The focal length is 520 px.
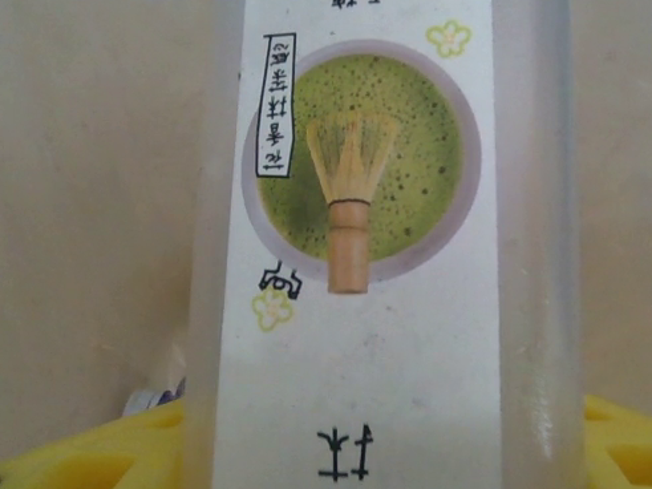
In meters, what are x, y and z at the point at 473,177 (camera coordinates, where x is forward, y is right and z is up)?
(0.060, 0.017, 0.008)

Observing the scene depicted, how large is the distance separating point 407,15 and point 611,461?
62 millimetres

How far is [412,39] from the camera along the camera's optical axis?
0.209 feet

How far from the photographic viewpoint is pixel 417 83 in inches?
2.47

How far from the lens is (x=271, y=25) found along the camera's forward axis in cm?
6.8

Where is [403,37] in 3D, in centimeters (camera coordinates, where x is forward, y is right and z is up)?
(6.4, 1.0, 2.6)

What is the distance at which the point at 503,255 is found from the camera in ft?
0.19

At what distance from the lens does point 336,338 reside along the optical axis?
6.1 centimetres

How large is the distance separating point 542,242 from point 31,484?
0.07 meters

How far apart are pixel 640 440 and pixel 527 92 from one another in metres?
0.05

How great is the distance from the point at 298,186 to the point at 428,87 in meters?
0.02

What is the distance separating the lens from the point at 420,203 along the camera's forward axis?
61 millimetres

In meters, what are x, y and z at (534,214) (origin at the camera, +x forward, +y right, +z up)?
(0.060, 0.025, 0.004)

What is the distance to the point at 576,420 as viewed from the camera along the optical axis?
59mm

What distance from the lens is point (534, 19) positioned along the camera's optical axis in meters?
0.06

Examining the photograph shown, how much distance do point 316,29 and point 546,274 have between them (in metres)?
0.04

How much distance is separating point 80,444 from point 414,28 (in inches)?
2.82

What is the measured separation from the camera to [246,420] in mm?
61
